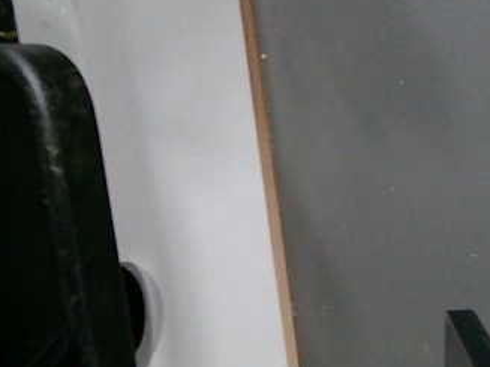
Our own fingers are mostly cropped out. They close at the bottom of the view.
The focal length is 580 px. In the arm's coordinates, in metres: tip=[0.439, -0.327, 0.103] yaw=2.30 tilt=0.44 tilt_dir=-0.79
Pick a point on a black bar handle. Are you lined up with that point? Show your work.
Black bar handle: pixel (11, 214)
Where the gripper would land: (399, 239)
Offset right in the picture: about -0.049 m
Offset up in the picture: about 0.046 m
Picture right, in the arm's axes = (cos(yaw), sin(yaw)) = (cos(2.30), sin(2.30)) = (-0.666, 0.746)
Picture up, in the arm's axes = (-sin(yaw), cos(yaw)) = (-0.746, -0.666)
Move = offset right * picture right + offset up * picture up = -0.049 * (-0.666, 0.746) + 0.046 * (-0.746, -0.666) = (-0.002, -0.067) m
Target = tip + move = (0.439, -0.327) + (-0.002, -0.067) = (0.437, -0.394) m
Length of the move = sqrt((-0.002)^2 + (-0.067)^2) = 0.067 m
Lined up (within 0.02 m)? 0.067 >= 0.02, so no
